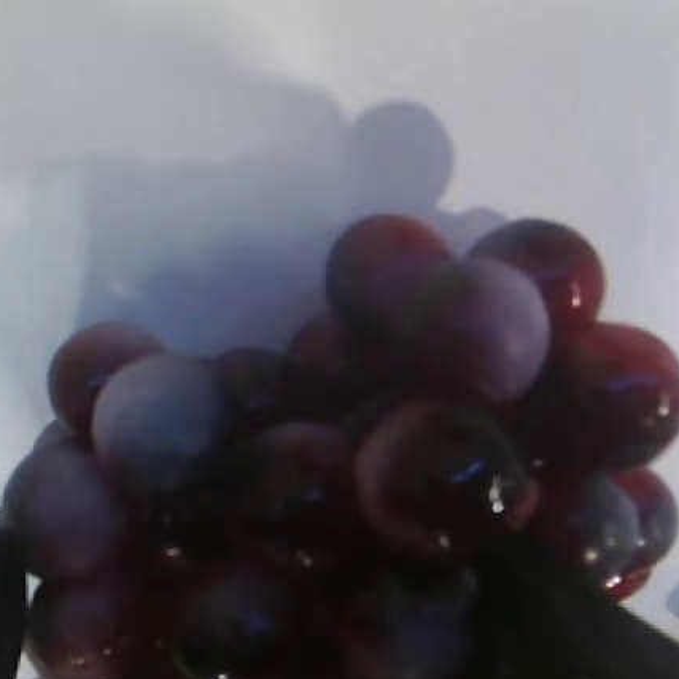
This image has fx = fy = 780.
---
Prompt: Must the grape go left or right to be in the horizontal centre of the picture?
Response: Right.

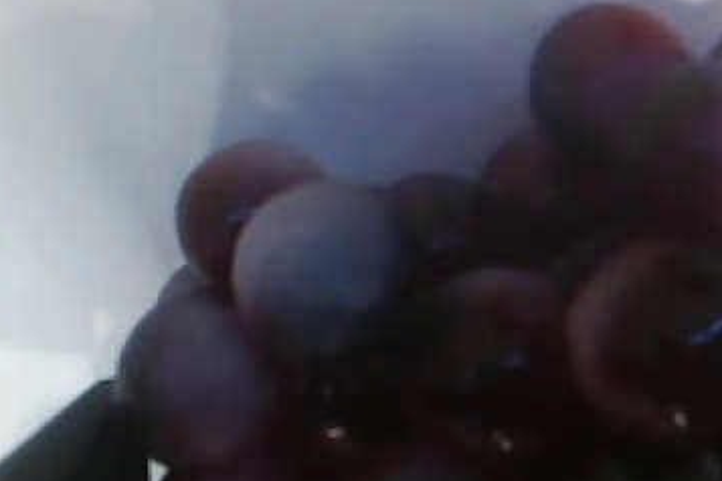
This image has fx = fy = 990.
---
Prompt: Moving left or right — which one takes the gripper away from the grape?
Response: Right.

